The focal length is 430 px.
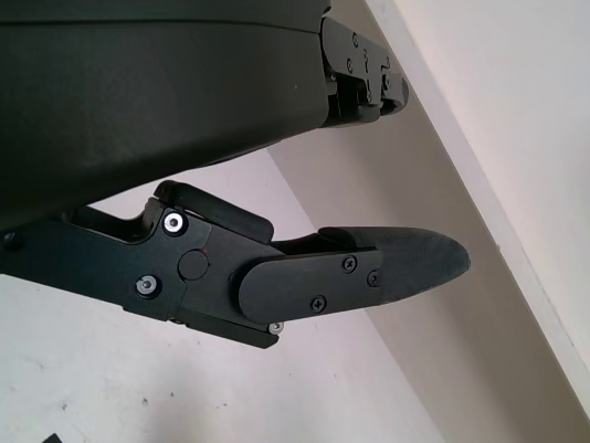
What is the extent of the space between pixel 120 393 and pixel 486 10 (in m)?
0.628

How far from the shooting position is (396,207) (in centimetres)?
66.8

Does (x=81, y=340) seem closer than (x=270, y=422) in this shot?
Yes

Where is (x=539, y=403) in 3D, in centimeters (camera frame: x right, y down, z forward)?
(41.8, 31.1, 73.8)

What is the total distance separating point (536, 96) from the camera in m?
0.613

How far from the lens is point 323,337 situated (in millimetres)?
512

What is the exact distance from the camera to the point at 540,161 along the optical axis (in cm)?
63.9

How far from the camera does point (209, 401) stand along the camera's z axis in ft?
1.021

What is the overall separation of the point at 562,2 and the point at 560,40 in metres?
0.047

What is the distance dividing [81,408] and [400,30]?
1.857ft

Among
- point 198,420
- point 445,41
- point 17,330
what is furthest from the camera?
point 445,41

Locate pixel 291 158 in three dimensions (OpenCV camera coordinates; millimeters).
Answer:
(-6, -96, 664)

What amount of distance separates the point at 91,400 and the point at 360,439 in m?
0.333

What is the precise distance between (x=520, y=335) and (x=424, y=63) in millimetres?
458

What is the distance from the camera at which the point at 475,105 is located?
2.043 feet

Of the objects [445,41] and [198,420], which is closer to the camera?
[198,420]

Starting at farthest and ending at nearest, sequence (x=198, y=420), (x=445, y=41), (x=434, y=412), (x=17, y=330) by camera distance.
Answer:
(x=434, y=412)
(x=445, y=41)
(x=198, y=420)
(x=17, y=330)

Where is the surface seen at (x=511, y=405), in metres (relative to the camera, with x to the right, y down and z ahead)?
(0.372, 0.318, 0.744)

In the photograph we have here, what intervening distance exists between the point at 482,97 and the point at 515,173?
0.126 m

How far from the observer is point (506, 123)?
627 mm

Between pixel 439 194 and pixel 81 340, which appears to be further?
pixel 439 194

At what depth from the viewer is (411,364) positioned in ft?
2.420

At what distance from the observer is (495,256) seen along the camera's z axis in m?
0.671
